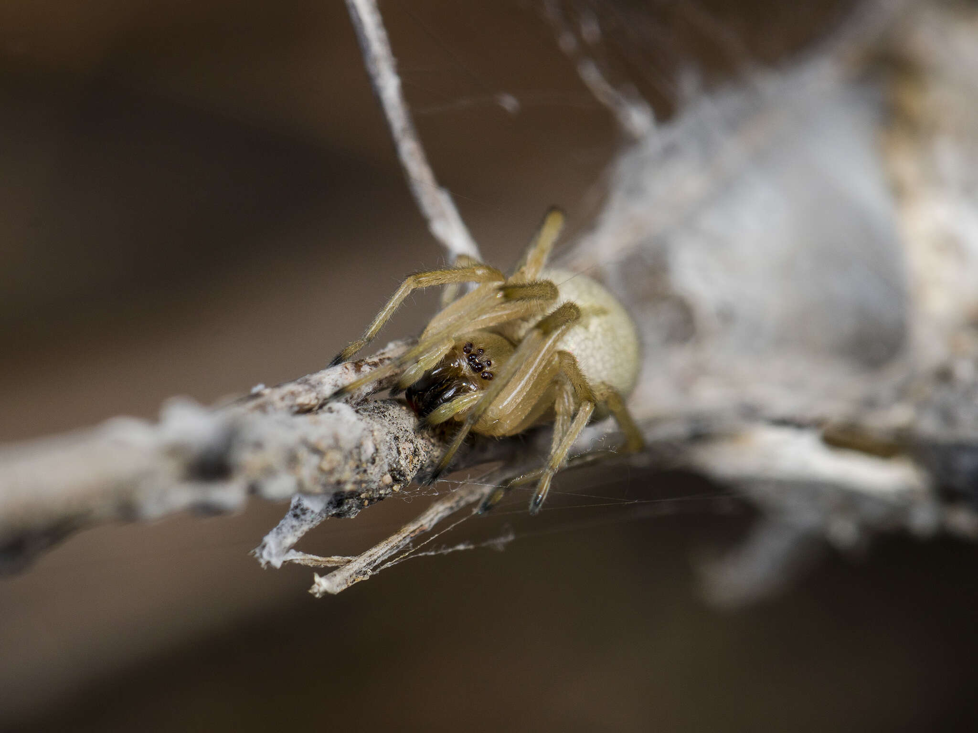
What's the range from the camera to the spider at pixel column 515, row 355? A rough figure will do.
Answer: 4cm
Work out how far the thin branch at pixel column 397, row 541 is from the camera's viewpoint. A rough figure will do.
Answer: 3cm
